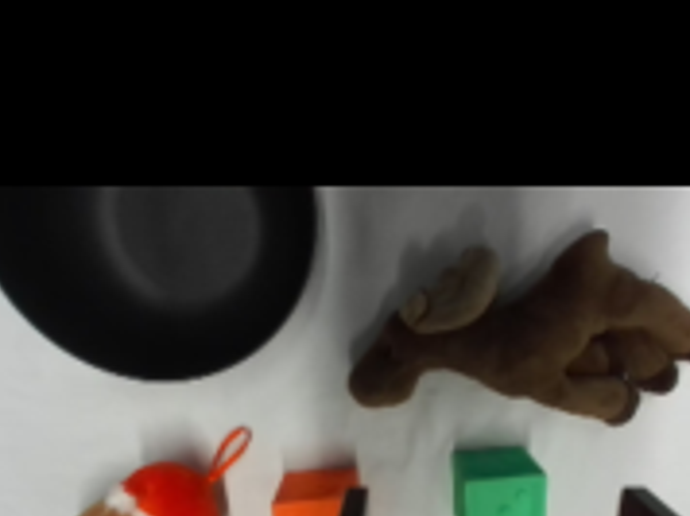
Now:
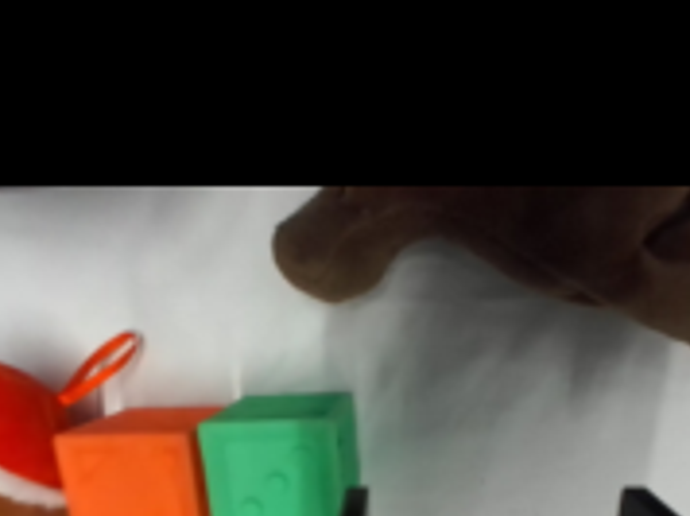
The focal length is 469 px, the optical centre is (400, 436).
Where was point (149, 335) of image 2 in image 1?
[254, 429]
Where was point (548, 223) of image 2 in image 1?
[511, 370]
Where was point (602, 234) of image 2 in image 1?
[541, 375]
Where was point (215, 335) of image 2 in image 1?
[298, 425]
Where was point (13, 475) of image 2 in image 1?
out of view
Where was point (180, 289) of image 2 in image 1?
[275, 398]
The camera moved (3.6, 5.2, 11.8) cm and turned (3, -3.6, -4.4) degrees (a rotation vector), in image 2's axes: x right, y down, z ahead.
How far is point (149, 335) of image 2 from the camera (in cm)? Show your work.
Same point in image 1: (254, 429)
Lens distortion: small
With the camera's turn undone = (254, 429) rotated by (-3, 3.6, 4.4) degrees = (286, 444)
Parallax in x = 286 - 149 = 137 px
Pixels from centre = 286 - 400 = -114 px
Depth = (focal length × move right - pixels from centre × move ahead) / parallax = (469 × 3.6 - (-114) × 11.8) / 137 = (1688.4 - (-1345.2)) / 137 = 3033.6 / 137 = 22.1 cm
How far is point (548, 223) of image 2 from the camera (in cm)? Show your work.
Same point in image 1: (511, 370)
Lens distortion: small
With the camera's turn undone = (511, 370) rotated by (-3, 3.6, 4.4) degrees = (546, 404)
Parallax in y = 404 - 223 = 181 px
Pixels from centre = 404 - 436 = -32 px
Depth = (focal length × move down - pixels from centre × move ahead) / parallax = (469 × 5.2 - (-32) × 11.8) / 181 = (2438.8 - (-377.6)) / 181 = 2816.4 / 181 = 15.6 cm
